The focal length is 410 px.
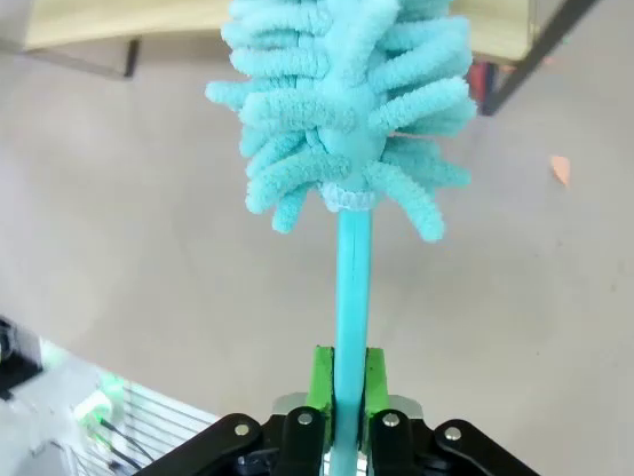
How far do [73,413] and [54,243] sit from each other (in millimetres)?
329

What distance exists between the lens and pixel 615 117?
0.319 meters

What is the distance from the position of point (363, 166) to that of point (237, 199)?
32.8 cm

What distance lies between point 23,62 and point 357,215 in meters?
0.643

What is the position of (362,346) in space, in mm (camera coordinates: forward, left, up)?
(118, -13, -32)

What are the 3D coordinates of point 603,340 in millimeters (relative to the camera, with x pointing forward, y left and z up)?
(348, -298, -105)

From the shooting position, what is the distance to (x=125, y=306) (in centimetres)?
47.9

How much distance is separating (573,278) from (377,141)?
1.132 feet

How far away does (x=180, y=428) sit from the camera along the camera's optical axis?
2.164 feet

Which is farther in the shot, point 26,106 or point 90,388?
point 90,388

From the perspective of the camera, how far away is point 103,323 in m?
0.494

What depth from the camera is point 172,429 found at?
66.5cm

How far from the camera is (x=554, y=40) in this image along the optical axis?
14.5 centimetres

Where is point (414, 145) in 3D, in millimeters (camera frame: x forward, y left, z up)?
(117, -29, 27)

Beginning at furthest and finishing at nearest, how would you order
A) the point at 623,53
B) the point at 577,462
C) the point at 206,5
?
the point at 577,462
the point at 623,53
the point at 206,5

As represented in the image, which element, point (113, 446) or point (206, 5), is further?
point (113, 446)

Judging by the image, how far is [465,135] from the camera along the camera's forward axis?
1.182 ft

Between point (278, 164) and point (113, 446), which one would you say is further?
point (113, 446)

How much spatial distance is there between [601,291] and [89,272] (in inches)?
23.74

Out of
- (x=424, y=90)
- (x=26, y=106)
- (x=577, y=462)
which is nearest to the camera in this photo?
(x=424, y=90)

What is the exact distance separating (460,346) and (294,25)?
361mm

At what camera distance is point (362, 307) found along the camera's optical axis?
0.116 m

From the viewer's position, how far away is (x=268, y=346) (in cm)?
43.8
